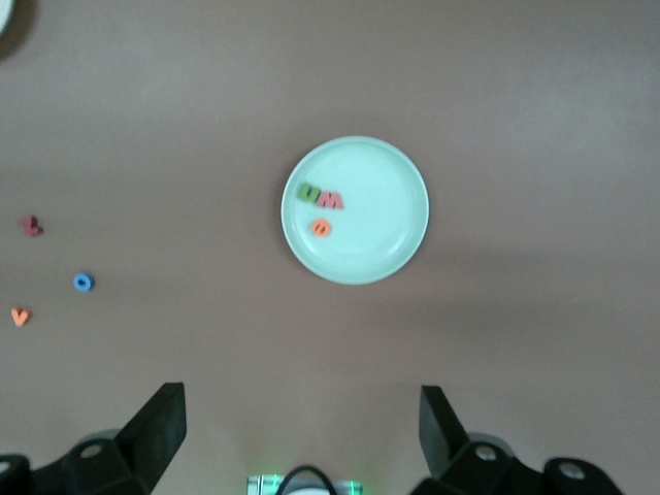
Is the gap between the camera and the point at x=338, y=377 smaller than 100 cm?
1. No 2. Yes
2
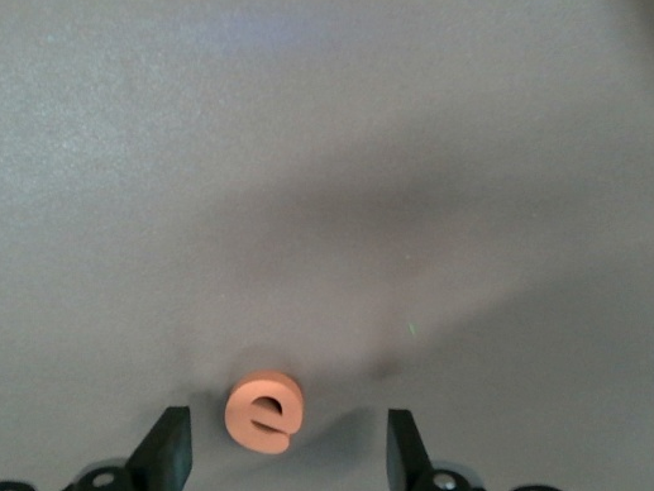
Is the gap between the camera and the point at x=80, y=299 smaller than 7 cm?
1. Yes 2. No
2
